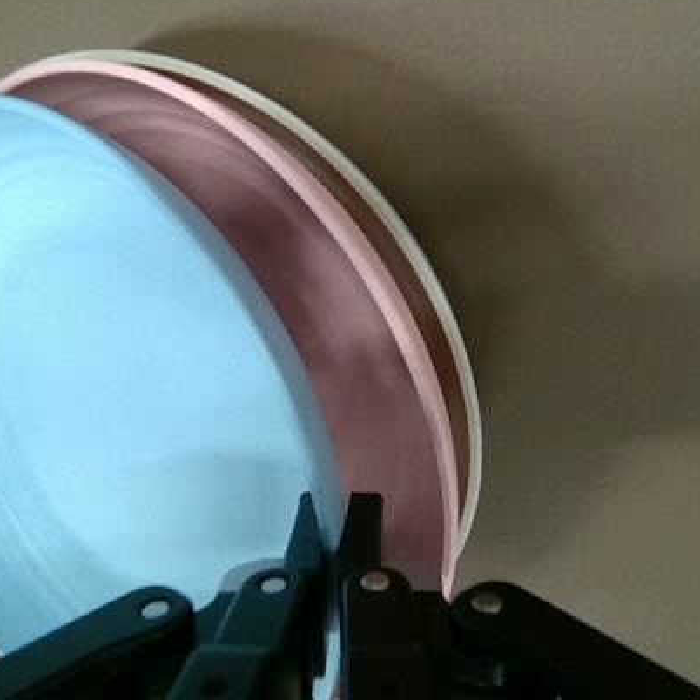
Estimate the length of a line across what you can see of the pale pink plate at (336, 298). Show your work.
Real size ≈ 15.6 cm
Opposite edges: (96, 62), (459, 494)
Apparent size = sqrt((459 - 96)^2 + (494 - 62)^2) = 564 px
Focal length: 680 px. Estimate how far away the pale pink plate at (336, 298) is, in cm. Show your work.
Distance = focal length * real size / apparent size = 680 * 15.6 / 564 = 18.8 cm
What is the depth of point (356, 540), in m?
0.135
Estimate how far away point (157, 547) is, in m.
0.225
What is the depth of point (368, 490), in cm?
19.0
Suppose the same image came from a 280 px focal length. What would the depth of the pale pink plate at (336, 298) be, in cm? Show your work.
Distance = focal length * real size / apparent size = 280 * 15.6 / 564 = 7.7 cm
